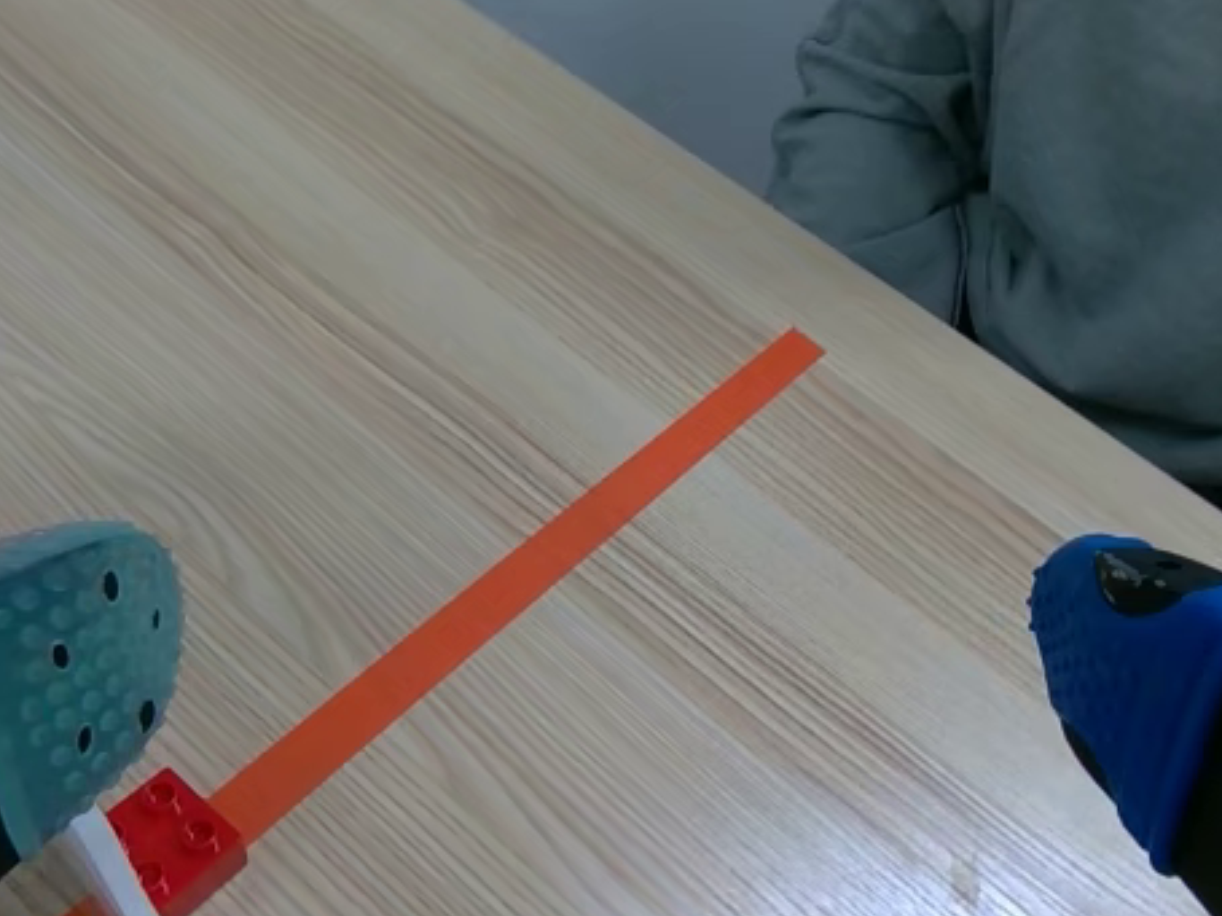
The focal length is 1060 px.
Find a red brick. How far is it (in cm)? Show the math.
Pixel: (170, 844)
Endpoints: (129, 796), (213, 891)
Apparent span = √((213 - 129)² + (891 - 796)²) = 127 px
Physical span ≈ 3.5 cm
Depth = focal length × physical span / apparent span = 1060 × 3.5 / 127 = 29.2 cm
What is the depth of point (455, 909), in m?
0.309
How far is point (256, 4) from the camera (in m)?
0.539
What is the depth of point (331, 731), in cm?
33.1
